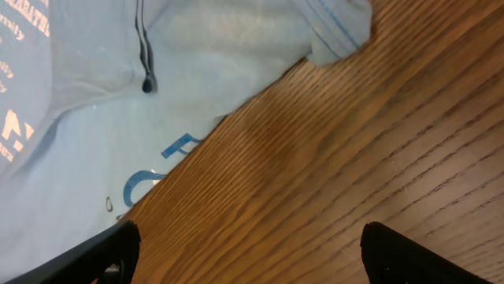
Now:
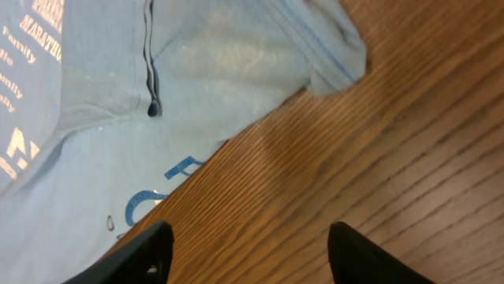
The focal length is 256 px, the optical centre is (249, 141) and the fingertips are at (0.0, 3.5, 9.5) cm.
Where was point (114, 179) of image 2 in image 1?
[111, 159]
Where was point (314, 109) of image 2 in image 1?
[315, 81]
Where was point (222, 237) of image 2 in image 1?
[222, 217]
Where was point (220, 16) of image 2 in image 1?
out of view
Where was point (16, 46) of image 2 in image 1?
[3, 22]
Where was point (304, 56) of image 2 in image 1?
[305, 18]
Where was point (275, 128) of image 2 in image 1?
[274, 103]
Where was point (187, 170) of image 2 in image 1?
[185, 149]
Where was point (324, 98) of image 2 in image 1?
[325, 68]
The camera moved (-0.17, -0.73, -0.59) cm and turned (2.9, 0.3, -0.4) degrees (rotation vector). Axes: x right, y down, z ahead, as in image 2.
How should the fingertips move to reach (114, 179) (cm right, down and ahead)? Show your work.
In image 1: (111, 159)
Lens distortion: small
Corrected for the turn = (111, 159) rotated by (-2.9, -0.3, 0.4) degrees = (108, 171)
Disparity in y = 171 - 179 = -8 px, too small to triangulate
Estimated depth ~ 21.5 cm
Right of the camera = (x - centre x) * depth / focal length = (114 - 249) * 21.5 / 256 = -11.3 cm
Down from the camera = (y - centre y) * depth / focal length = (179 - 141) * 21.5 / 256 = 3.2 cm
Offset = (right, down, depth) - fingertips = (-11.3, 3.2, 21.5) - (0.0, 3.5, 9.5) = (-11.3, -0.3, 12.0) cm
If I closed now, would that point be between the fingertips? no
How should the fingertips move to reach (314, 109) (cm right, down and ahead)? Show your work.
In image 1: (315, 81)
Lens distortion: small
Corrected for the turn = (315, 81) rotated by (-2.9, -0.3, 0.4) degrees = (313, 95)
Disparity in y = 95 - 109 = -14 px
Pixels from centre = 95 - 141 = -46 px
Depth = (focal length * move down - pixels from centre * move ahead) / disparity = (256 * (-0.73) - (-46) * (-0.59)) / (-14) = (-186.88 - 27.14) / (-14) = -214.02 / (-14) = 15.3 cm
Right of the camera = (x - centre x) * depth / focal length = (314 - 249) * 15.3 / 256 = 3.9 cm
Down from the camera = (y - centre y) * depth / focal length = (109 - 141) * 15.3 / 256 = -1.9 cm
Offset = (right, down, depth) - fingertips = (3.9, -1.9, 15.3) - (0.0, 3.5, 9.5) = (3.9, -5.4, 5.8) cm
If I closed now, would that point be between the fingertips? no
